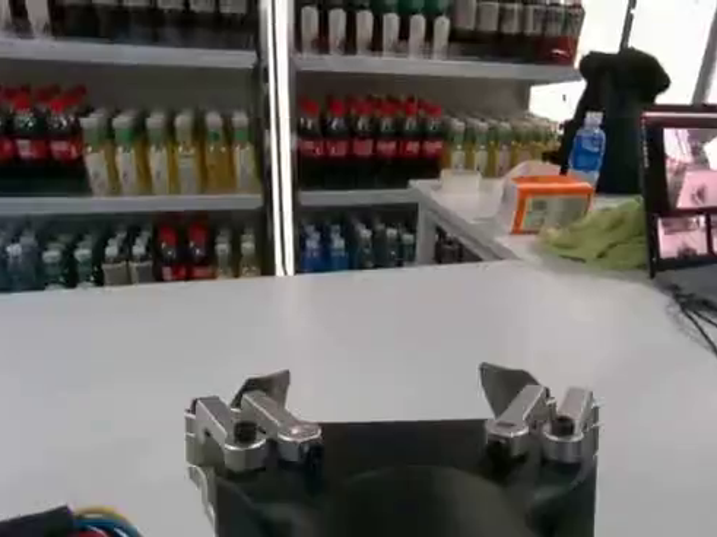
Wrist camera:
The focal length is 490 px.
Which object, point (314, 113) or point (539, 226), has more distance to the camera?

point (314, 113)

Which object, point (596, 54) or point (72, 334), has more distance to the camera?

point (596, 54)

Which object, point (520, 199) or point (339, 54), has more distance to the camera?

point (339, 54)

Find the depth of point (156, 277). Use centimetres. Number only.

137

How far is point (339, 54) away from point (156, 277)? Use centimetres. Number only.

79

